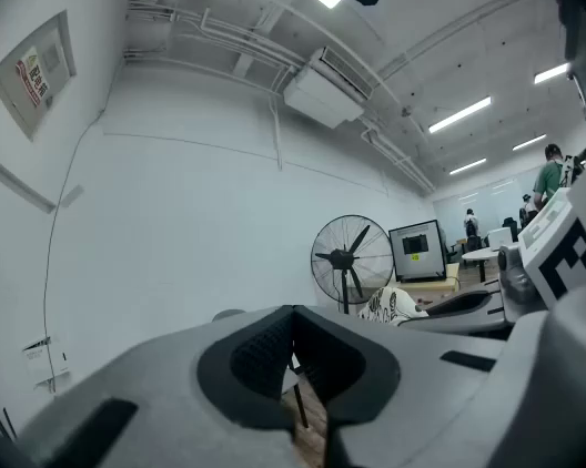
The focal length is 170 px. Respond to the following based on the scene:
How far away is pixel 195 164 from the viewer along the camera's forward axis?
1210 millimetres

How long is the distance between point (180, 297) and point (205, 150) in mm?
1215

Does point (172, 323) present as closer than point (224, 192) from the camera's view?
Yes

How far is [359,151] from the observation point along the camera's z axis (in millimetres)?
3080

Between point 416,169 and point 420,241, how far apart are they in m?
3.695

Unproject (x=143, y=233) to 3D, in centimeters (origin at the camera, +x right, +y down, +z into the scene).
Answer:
(-100.7, 1.0, 91.0)

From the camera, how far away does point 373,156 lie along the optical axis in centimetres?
351.9

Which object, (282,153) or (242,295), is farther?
(282,153)

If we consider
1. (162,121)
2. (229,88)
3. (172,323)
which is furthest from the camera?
(229,88)

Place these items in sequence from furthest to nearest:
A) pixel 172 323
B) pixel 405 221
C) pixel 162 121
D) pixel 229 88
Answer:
1. pixel 405 221
2. pixel 229 88
3. pixel 162 121
4. pixel 172 323

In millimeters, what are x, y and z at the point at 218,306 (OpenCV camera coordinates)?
(-536, 529, 1104)

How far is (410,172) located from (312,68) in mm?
3833

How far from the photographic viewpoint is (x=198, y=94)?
1302mm

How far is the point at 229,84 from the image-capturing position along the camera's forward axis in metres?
1.558

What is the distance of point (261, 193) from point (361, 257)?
1.064 m

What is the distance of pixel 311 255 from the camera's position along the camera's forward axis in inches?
67.27

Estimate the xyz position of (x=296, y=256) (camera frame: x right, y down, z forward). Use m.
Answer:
(0.037, 0.220, 1.606)

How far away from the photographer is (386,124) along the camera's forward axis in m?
2.670

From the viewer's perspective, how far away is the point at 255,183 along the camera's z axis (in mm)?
1517

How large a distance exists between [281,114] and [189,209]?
1.788m

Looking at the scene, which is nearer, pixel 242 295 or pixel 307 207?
pixel 242 295

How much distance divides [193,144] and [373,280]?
6.256 feet

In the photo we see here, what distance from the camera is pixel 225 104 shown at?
1.482 meters
